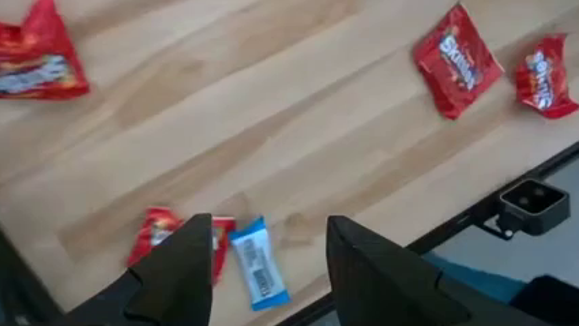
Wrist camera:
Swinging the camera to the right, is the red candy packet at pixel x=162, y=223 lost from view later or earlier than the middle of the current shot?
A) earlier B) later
A) earlier
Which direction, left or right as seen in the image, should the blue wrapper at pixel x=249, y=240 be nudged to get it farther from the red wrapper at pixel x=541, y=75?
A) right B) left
B) left
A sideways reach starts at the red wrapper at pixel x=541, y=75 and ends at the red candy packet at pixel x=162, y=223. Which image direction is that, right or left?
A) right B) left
B) left
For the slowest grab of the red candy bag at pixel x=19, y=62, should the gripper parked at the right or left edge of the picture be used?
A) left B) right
B) right
